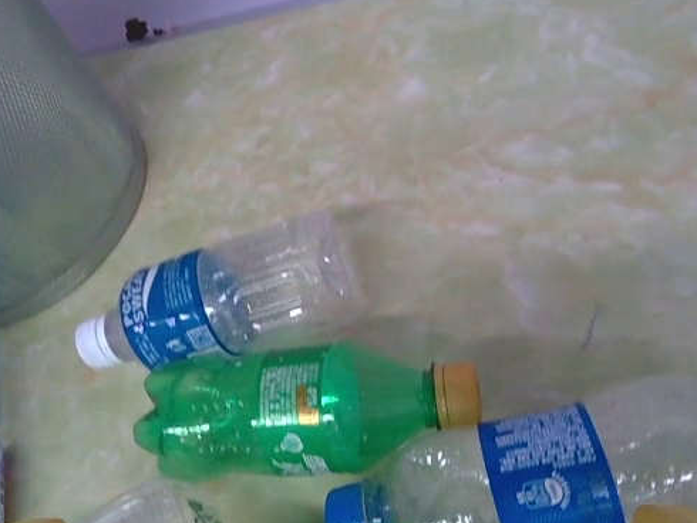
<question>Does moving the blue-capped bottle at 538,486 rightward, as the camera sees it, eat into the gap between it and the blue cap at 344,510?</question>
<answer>no</answer>
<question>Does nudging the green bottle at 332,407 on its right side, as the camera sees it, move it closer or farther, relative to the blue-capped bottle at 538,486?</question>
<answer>farther</answer>
